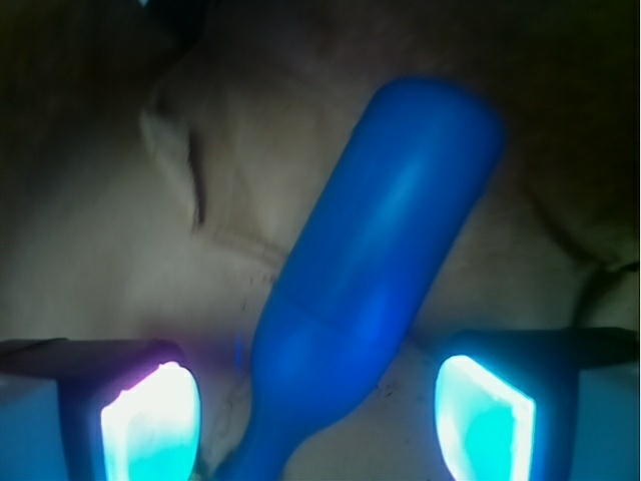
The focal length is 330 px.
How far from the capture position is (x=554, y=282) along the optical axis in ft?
0.339

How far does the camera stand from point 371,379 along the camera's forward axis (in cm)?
7.4

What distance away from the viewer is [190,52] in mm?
95

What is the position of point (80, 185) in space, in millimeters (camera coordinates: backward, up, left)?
(-92, 17, 65)

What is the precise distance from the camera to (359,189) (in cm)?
7.2

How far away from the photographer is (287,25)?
3.64 inches

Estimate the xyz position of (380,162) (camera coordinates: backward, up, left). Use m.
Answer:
(-0.071, 0.018, -0.016)

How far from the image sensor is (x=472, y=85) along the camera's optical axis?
8.9 centimetres

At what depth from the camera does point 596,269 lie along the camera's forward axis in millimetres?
97

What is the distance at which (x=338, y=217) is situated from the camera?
0.239 feet

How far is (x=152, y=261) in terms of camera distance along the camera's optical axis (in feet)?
0.315

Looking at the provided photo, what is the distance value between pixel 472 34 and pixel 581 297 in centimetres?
8.8

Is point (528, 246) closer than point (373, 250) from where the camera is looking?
No

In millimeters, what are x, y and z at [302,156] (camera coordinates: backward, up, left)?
(-100, 27, 0)

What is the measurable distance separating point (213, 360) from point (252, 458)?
0.030 m

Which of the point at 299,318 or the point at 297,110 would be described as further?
the point at 297,110

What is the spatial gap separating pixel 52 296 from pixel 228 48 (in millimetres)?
89

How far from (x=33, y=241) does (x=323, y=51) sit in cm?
10.0

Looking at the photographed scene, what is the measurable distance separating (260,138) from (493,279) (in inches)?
3.38

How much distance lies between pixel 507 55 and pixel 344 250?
6.6cm

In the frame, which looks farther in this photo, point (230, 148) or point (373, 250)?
point (230, 148)
